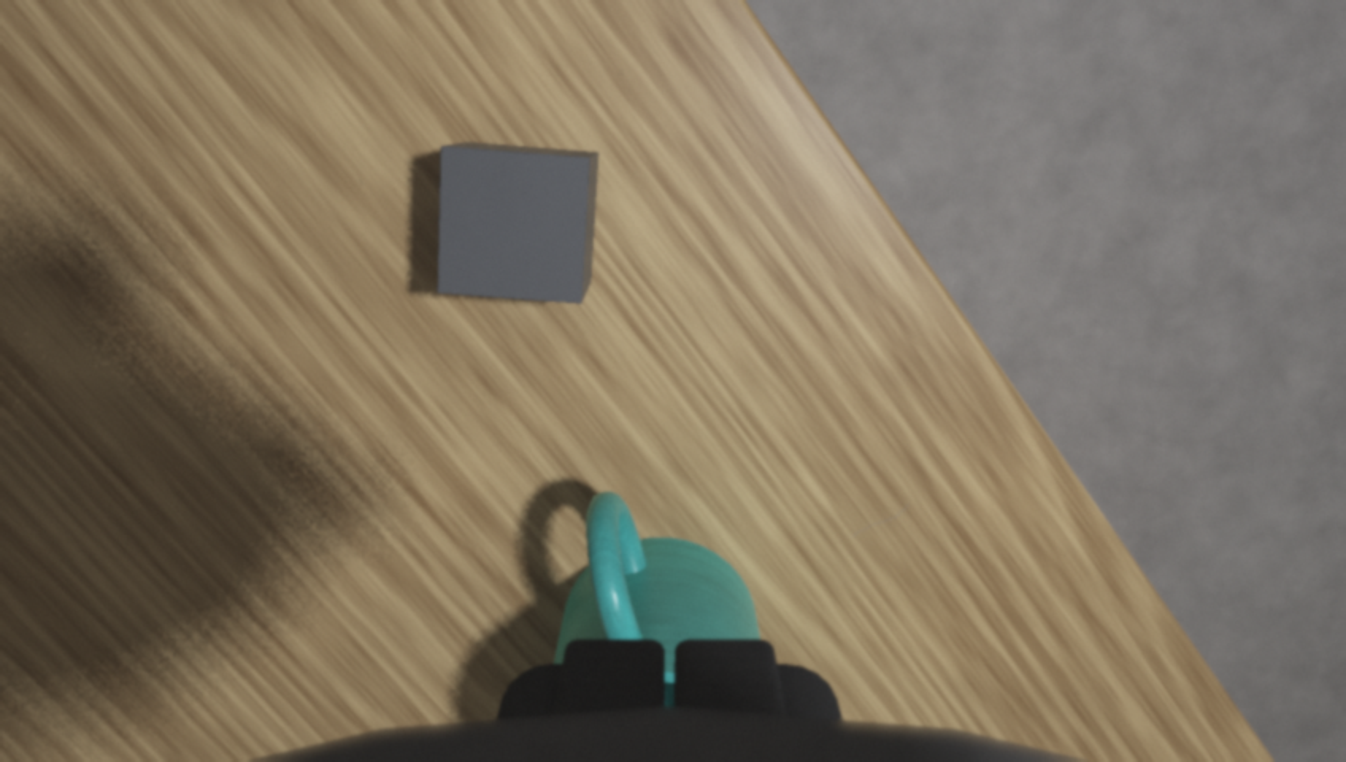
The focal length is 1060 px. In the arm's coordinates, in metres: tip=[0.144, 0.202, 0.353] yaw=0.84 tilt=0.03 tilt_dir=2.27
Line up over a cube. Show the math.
Cube: pixel (516, 221)
Going straight down, the gripper lands at: (667, 262)
Offset right in the image ≈ -0.046 m
Offset up in the image ≈ 0.019 m
Image right, in the arm's axes = (cos(yaw), sin(yaw)) = (cos(0.84), sin(0.84)) = (0.667, 0.745)
Image up, in the arm's axes = (-sin(yaw), cos(yaw)) = (-0.745, 0.667)
Move = offset right × image right + offset up × image up = -0.046 × (0.667, 0.745) + 0.019 × (-0.745, 0.667) = (-0.045, -0.022) m
Goal = tip + move = (0.144, 0.202) + (-0.045, -0.022) = (0.099, 0.180) m
Distance to move = √((-0.045)² + (-0.022)²) = 0.050 m
Lined up before the move (within 0.02 m)? 0.050 ≥ 0.02, so no
